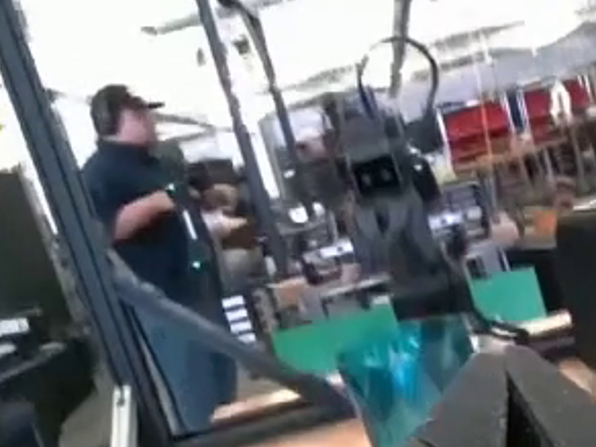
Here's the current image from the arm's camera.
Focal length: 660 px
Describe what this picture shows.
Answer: A tilted, blurry view of a busy indoor workspace shows a person in dark clothing standing behind a metal frame, a black robotic device, green panels and a shiny blue-teal item near a dark gripper.
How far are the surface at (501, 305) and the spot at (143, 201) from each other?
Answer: 1.35 meters
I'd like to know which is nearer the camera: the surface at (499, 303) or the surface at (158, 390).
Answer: The surface at (158, 390)
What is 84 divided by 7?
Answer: 84 divided by 7 is 12.
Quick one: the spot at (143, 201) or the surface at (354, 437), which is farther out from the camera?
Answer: The spot at (143, 201)
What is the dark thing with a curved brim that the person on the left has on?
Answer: It is a cap.
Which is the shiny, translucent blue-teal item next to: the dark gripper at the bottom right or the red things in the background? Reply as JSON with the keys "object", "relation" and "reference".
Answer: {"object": "shiny translucent blue-teal item", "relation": "next to", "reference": "dark gripper"}
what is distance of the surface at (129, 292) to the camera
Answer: 0.81 meters
